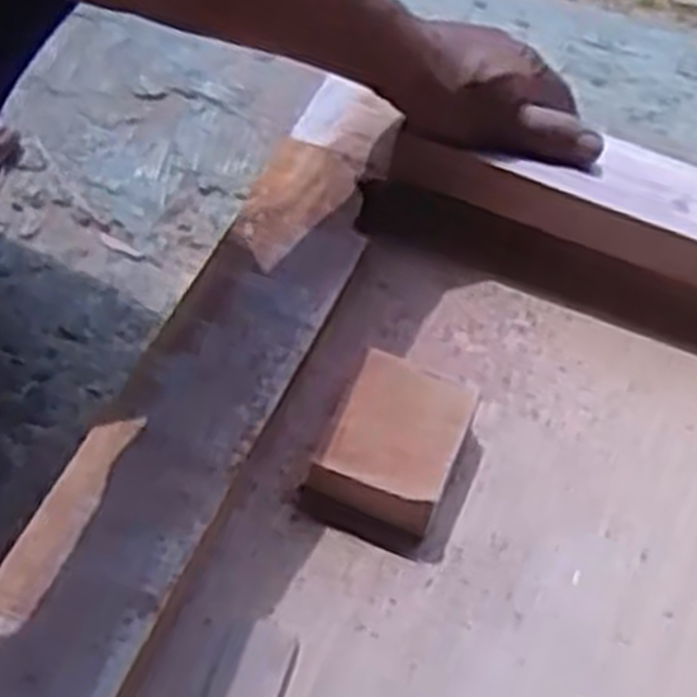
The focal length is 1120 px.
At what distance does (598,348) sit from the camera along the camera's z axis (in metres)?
0.660

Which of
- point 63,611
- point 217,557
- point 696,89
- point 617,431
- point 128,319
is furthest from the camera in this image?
point 696,89

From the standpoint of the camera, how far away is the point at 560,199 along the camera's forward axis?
2.149 feet

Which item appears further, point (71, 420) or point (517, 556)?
point (71, 420)

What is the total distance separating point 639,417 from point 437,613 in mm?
172

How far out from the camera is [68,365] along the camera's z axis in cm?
68.7

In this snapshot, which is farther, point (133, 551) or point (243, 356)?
point (243, 356)

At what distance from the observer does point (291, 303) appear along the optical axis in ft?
1.993

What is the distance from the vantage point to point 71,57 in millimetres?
863

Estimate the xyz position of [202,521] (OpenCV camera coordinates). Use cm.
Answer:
(-6.9, 8.1, 51.9)

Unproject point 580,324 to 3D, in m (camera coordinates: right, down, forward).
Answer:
(0.136, -0.014, 0.668)

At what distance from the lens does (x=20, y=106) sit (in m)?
0.822

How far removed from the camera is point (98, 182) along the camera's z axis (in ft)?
2.586

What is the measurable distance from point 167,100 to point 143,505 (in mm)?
415

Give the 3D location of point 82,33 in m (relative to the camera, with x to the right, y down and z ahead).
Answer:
(-0.208, -0.245, 0.880)

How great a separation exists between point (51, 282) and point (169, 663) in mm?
317

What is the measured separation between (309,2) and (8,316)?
0.314m

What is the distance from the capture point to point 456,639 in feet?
1.737

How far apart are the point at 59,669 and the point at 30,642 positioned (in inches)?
0.73

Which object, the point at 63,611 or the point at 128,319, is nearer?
the point at 63,611

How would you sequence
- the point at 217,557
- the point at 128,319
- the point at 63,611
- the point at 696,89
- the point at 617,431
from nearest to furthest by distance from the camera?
the point at 63,611, the point at 217,557, the point at 617,431, the point at 128,319, the point at 696,89

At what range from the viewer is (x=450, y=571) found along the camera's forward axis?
0.553 meters
